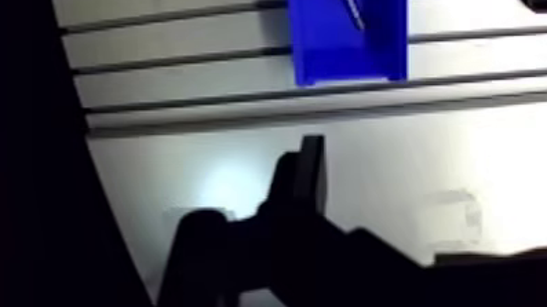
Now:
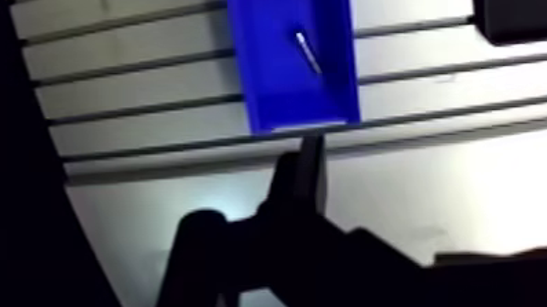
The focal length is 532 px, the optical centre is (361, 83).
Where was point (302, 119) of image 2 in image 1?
[345, 74]
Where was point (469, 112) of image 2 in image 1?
[504, 77]
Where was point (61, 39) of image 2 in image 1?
out of view
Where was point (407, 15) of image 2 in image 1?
out of view
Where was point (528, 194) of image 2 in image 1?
out of view
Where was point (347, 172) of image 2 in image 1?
[382, 132]
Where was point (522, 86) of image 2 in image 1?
out of view
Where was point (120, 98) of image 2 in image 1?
[153, 48]
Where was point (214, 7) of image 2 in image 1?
out of view
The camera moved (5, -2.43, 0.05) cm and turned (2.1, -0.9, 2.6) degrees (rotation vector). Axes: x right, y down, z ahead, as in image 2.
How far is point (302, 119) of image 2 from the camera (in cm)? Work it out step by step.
Same point in image 1: (345, 74)
Lens distortion: small
Corrected for the turn = (345, 74) rotated by (-2.1, 0.9, -2.6) degrees = (353, 94)
Disparity in x = 353 - 302 = 51 px
Pixels from centre = 353 - 361 = -8 px
Depth = (focal length × move right - pixels from centre × move ahead) / disparity = (532 × 5 - (-8) × 0.05) / 51 = (2660 - (-0.4)) / 51 = 2660.4 / 51 = 52.2 cm
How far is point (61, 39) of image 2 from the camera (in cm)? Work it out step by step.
Same point in image 1: out of view, so can't triangulate
Depth by eye ≈ 50.7 cm
